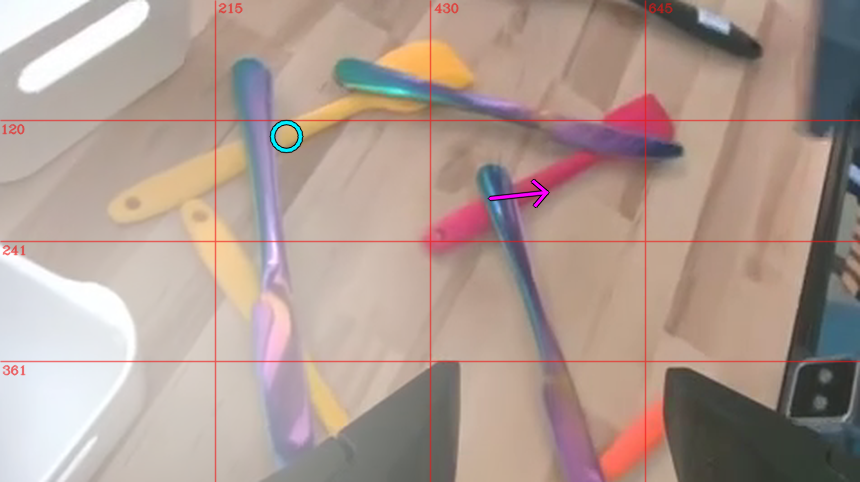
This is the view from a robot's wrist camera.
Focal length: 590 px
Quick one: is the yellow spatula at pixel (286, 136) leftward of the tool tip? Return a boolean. True
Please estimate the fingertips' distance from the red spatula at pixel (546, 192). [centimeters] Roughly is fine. Estimated at 26 centimetres.
